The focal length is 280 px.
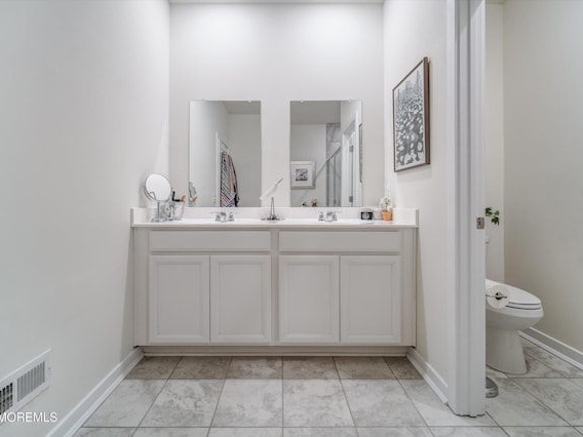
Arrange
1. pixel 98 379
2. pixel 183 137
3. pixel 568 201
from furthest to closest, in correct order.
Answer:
pixel 183 137, pixel 568 201, pixel 98 379

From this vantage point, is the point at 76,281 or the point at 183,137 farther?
the point at 183,137

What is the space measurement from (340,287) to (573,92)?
6.33ft

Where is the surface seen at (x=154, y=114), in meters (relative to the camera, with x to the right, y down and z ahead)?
(-1.04, -0.79, 2.06)

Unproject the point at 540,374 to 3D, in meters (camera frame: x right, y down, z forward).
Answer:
(1.45, 0.91, 1.66)

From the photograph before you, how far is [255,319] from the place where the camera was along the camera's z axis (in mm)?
1778

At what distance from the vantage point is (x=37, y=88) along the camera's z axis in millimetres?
1025

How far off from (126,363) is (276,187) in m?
1.58

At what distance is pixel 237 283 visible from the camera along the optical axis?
5.83ft

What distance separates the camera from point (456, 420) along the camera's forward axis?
131 centimetres

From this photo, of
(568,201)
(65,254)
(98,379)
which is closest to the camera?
(65,254)

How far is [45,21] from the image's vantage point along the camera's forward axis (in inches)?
41.9

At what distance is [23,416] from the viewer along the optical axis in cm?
97

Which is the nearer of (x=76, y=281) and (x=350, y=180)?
(x=76, y=281)

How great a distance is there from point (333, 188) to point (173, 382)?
1.76 m

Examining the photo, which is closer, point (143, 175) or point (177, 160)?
point (143, 175)

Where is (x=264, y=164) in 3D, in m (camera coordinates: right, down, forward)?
(-0.24, -0.46, 2.36)

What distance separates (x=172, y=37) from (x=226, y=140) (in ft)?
3.15

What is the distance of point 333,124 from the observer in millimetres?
2365

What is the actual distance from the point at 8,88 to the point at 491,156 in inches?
117

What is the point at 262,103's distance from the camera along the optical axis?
234cm

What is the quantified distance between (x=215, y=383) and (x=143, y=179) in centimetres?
139

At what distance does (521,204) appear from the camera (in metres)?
2.19
